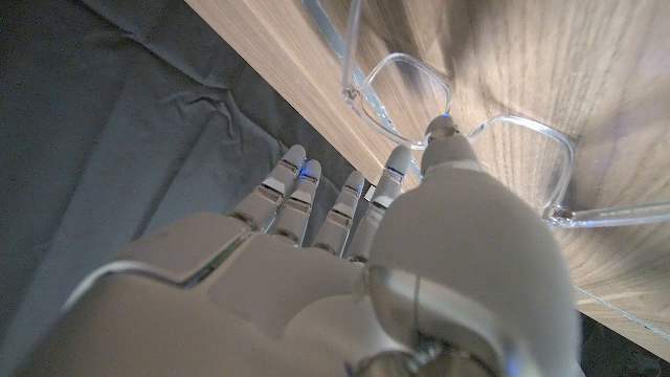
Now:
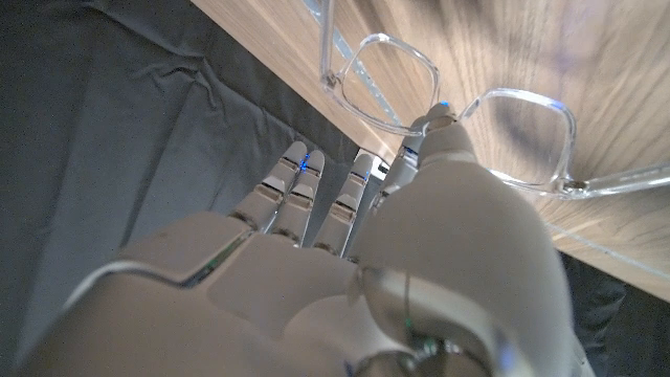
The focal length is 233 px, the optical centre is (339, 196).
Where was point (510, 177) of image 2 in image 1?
hidden
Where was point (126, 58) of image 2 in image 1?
[155, 85]
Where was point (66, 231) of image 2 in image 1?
[66, 248]
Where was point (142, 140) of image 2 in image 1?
[158, 163]
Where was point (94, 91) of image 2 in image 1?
[120, 113]
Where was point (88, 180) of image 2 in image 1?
[98, 198]
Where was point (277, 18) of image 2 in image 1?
[304, 59]
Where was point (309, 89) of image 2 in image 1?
[326, 126]
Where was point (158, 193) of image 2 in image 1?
[165, 215]
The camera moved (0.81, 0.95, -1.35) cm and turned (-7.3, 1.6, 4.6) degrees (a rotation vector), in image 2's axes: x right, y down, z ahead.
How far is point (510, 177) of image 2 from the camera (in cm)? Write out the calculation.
In image 1: hidden, so can't triangulate
Estimated depth ≈ 30.4 cm
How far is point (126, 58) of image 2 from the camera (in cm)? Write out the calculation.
In image 1: (155, 85)
Lens distortion: small, but non-square pixels can throw off triangulation
Estimated depth ≈ 30.8 cm
